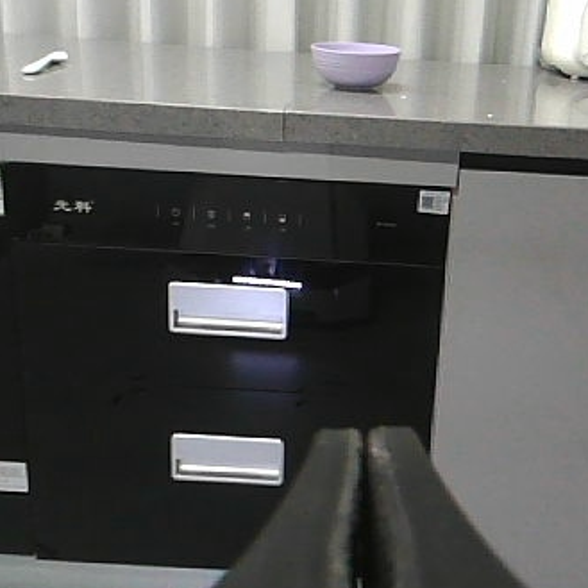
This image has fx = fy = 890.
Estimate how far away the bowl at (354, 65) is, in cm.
129.6
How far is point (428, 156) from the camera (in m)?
1.13
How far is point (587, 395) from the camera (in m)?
1.23
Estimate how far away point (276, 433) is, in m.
1.27
